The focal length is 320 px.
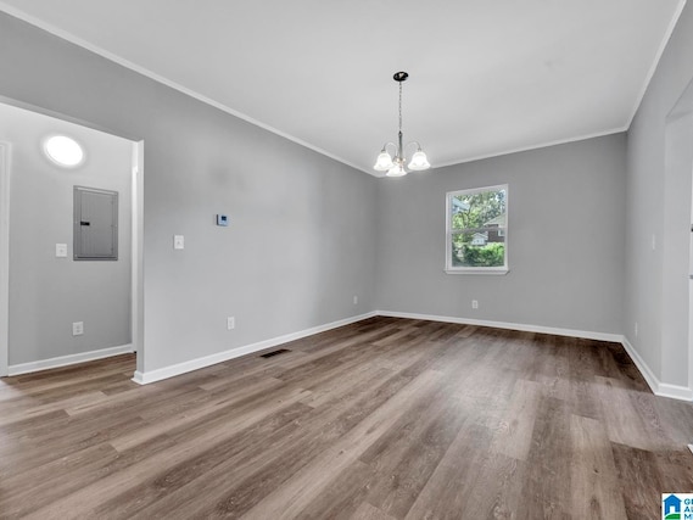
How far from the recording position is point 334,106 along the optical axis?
3.34m

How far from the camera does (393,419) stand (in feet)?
6.87

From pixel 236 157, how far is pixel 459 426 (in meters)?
3.23

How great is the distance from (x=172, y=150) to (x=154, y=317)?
4.96 ft

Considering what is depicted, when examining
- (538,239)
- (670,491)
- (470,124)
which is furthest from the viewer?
(538,239)

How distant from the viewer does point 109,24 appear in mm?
2133

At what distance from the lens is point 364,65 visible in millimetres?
2595

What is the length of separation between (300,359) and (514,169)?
4056 mm

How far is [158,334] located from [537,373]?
344 centimetres

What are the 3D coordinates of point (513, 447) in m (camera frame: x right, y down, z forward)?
(0.93, 1.05, 1.78)

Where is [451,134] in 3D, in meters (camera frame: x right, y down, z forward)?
(1.33, -1.60, 4.05)

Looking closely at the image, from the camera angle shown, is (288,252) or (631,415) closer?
(631,415)

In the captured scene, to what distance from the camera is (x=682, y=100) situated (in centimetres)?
213

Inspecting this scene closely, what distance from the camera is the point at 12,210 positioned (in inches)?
109

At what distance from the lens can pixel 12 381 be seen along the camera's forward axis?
2.63 m

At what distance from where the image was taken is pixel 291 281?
4.19 metres

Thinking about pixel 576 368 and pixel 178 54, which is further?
pixel 576 368

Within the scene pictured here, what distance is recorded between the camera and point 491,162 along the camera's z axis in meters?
4.89

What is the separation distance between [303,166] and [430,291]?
2924 mm

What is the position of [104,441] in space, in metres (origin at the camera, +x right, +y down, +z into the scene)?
(-1.41, 1.05, 1.80)

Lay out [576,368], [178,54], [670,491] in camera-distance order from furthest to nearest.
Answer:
1. [576,368]
2. [178,54]
3. [670,491]

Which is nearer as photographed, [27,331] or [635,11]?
[635,11]

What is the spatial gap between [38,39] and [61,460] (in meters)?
2.67
